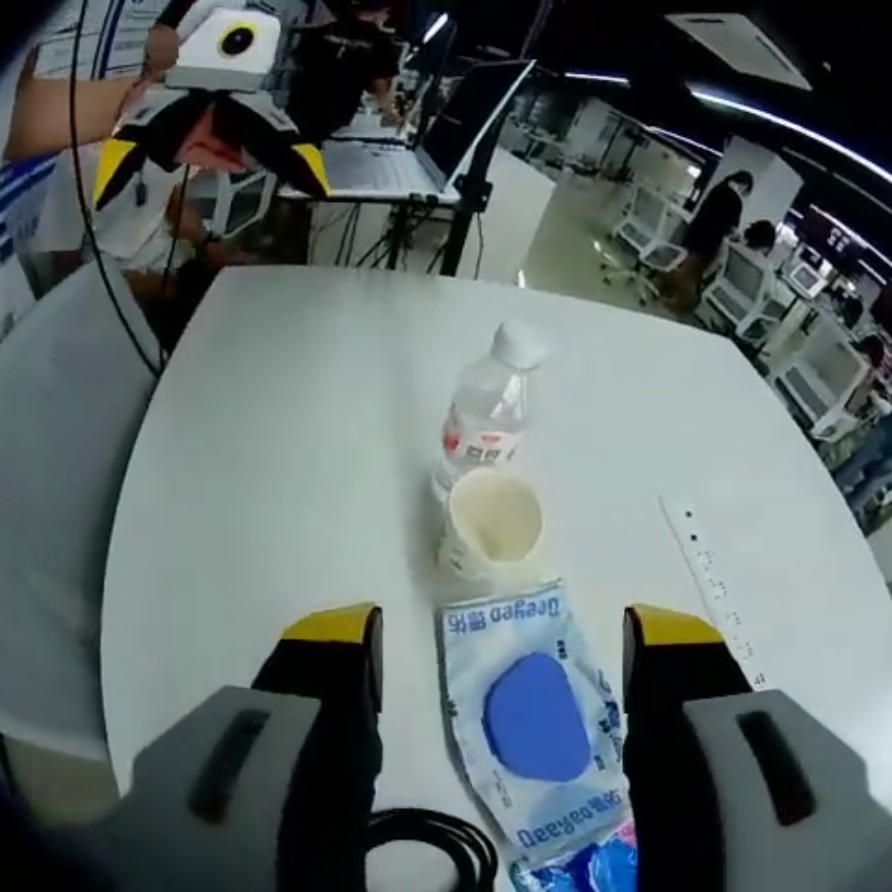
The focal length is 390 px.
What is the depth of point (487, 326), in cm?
56.6
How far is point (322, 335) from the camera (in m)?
0.444
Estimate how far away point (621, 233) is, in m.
2.978
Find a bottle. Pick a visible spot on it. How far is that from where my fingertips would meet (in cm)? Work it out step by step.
Where the fingertips would meet: at (528, 592), depth ≈ 12.8 cm
Bottle: at (487, 413), depth ≈ 26.0 cm
Forward = object depth − fingertip depth = 26.0 − 12.8 = 13.2 cm
Right of the fingertips ≈ -1.7 cm
Down from the fingertips ≈ -6.8 cm
Straight-line distance = √(forward² + right² + down²) = √(13.2² + (-1.7)² + (-6.8)²) = 14.9 cm
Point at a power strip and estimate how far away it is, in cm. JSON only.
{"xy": [703, 562], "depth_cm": 38.9}
